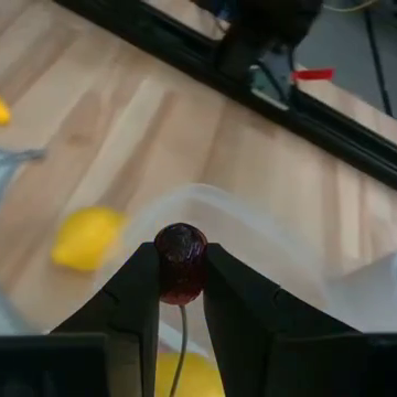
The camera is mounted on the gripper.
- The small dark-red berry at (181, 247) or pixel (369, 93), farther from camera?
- pixel (369, 93)
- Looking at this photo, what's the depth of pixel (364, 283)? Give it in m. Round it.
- 0.31 m
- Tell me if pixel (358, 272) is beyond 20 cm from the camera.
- yes
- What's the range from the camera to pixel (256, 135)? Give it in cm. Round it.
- 44 cm
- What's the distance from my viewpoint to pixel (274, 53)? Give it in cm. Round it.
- 44 cm
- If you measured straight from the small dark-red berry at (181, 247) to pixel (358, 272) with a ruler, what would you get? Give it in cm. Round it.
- 27 cm
